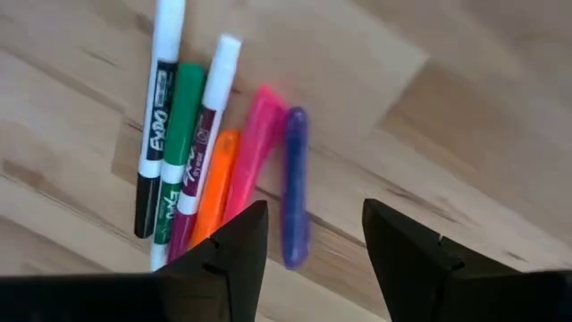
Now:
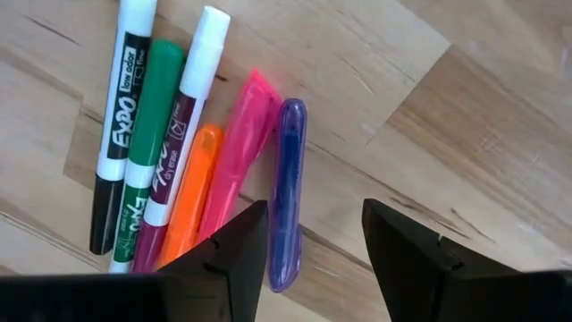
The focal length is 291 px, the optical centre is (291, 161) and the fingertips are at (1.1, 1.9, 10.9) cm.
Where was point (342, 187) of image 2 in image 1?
[343, 179]
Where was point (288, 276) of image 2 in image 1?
[299, 257]
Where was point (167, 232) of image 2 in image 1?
[196, 219]
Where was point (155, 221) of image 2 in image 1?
[187, 210]
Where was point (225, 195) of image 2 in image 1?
[243, 189]
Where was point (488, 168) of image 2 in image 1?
[471, 163]
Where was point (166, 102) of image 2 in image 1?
[192, 113]
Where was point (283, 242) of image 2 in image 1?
[294, 226]
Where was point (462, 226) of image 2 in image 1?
[451, 212]
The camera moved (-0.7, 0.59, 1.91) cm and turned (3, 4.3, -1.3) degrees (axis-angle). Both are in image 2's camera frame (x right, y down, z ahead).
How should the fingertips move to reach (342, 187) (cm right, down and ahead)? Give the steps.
Match in image 1: (343, 179)
Lens distortion: small
Corrected for the turn = (343, 179) rotated by (-3, -4.3, 1.3) degrees = (320, 195)
Shift in x = 320 - 342 = -22 px
Pixels from centre = 320 - 291 = 29 px
Depth = (focal length · move right - pixels from centre · move ahead) / shift = (291 · (-0.7) - 29 · 1.91) / (-22) = (-203.7 - 55.39) / (-22) = -259.09 / (-22) = 11.8 cm
Right of the camera = (x - centre x) · depth / focal length = (342 - 291) · 11.8 / 291 = 2.1 cm
Down from the camera = (y - centre y) · depth / focal length = (187 - 161) · 11.8 / 291 = 1.1 cm
Offset = (right, down, depth) - fingertips = (2.1, 1.1, 11.8) - (1.1, 1.9, 10.9) = (1.0, -0.8, 0.9) cm
If I closed now, would that point be between the fingertips? maybe
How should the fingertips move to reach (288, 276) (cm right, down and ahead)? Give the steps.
Match in image 1: (299, 257)
Lens distortion: small
Corrected for the turn = (299, 257) rotated by (-3, -4.3, 1.3) degrees = (275, 274)
Shift in x = 275 - 288 = -13 px
Pixels from centre = 275 - 291 = -16 px
Depth = (focal length · move right - pixels from centre · move ahead) / shift = (291 · (-0.7) - (-16) · 1.91) / (-13) = (-203.7 - (-30.56)) / (-13) = -173.14 / (-13) = 13.3 cm
Right of the camera = (x - centre x) · depth / focal length = (288 - 291) · 13.3 / 291 = -0.1 cm
Down from the camera = (y - centre y) · depth / focal length = (276 - 161) · 13.3 / 291 = 5.3 cm
Offset = (right, down, depth) - fingertips = (-0.1, 5.3, 13.3) - (1.1, 1.9, 10.9) = (-1.2, 3.4, 2.4) cm
If I closed now, would that point be between the fingertips? no
